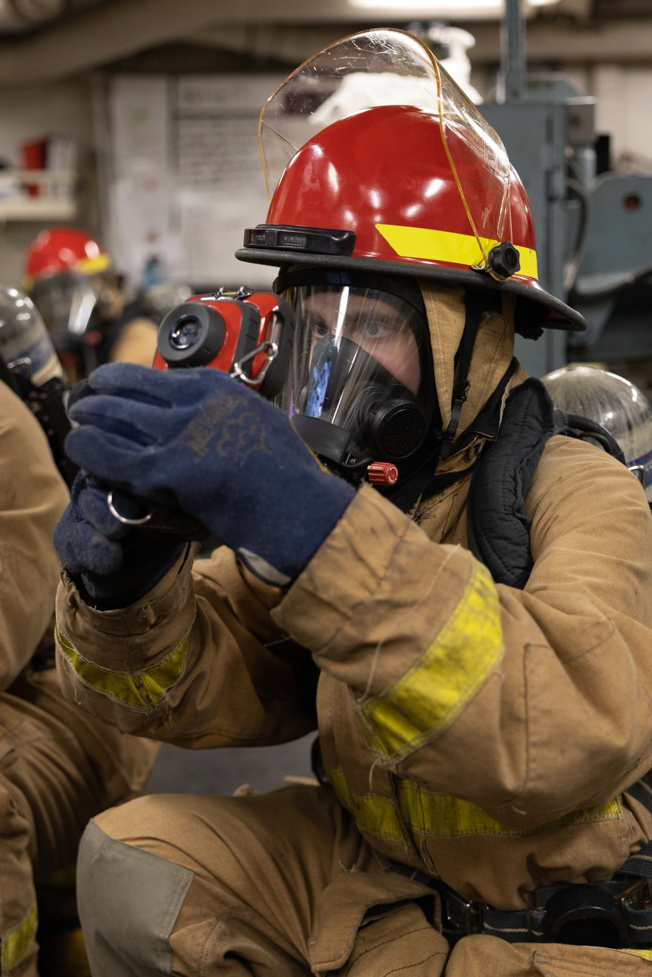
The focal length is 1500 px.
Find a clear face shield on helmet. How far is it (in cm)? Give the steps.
Location: (393, 85)
Endpoints: (295, 71), (510, 181)
Size in the image = sqrt((510 - 295)^2 + (181 - 71)^2) = 242 px
Physical size: about 26.2 cm
Depth = focal length * physical size / size in the image = 1500 * 26.2 / 242 = 162.4 cm
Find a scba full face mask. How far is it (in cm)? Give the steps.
Location: (360, 371)
Endpoints: (337, 273), (400, 477)
Size in the image = sqrt((400 - 337)^2 + (477 - 273)^2) = 214 px
Physical size: about 20.1 cm
Depth = focal length * physical size / size in the image = 1500 * 20.1 / 214 = 140.9 cm
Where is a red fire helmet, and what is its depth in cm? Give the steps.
Location: (395, 179)
Endpoints: (278, 91), (583, 320)
Size in the image = sqrt((583 - 278)^2 + (320 - 91)^2) = 381 px
Physical size: about 37.5 cm
Depth = focal length * physical size / size in the image = 1500 * 37.5 / 381 = 147.6 cm
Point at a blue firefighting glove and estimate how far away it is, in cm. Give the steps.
Location: (209, 461)
Endpoints: (88, 389), (330, 529)
Size in the image = sqrt((330 - 88)^2 + (529 - 389)^2) = 280 px
Physical size: about 21.3 cm
Depth = focal length * physical size / size in the image = 1500 * 21.3 / 280 = 114.1 cm
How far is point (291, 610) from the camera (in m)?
1.147
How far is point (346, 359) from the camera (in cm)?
140.3
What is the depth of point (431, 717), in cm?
114.2
